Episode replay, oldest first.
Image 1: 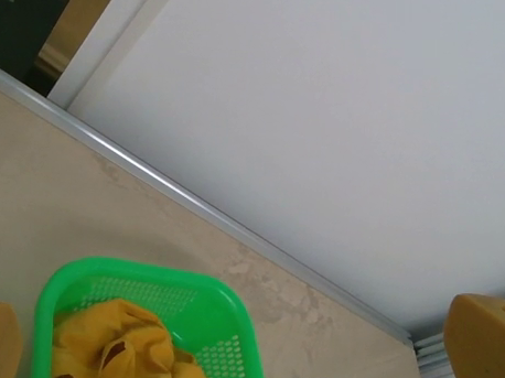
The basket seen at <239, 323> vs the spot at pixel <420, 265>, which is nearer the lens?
The basket seen at <239, 323>.
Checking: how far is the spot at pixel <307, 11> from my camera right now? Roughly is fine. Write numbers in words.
Fifty-eight centimetres.
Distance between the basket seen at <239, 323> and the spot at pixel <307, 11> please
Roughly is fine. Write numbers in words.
Forty-two centimetres.
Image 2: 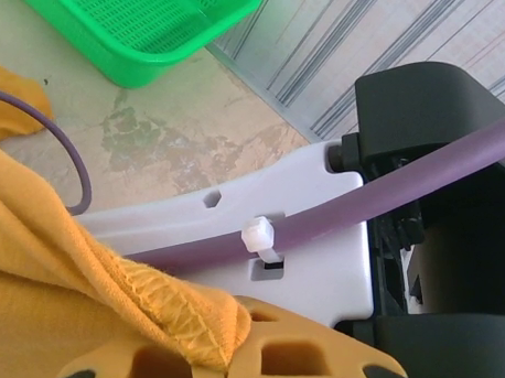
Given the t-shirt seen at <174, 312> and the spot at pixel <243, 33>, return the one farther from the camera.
The spot at pixel <243, 33>.
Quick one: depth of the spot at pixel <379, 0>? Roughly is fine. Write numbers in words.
Fifty-one centimetres.
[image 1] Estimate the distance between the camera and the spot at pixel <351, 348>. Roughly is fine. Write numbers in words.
Eighty-four centimetres.
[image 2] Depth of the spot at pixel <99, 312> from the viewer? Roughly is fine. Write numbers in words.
Nine centimetres.
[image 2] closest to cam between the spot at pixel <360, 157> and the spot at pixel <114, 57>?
The spot at pixel <360, 157>.
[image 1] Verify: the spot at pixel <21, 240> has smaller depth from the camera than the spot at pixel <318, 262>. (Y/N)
Y.
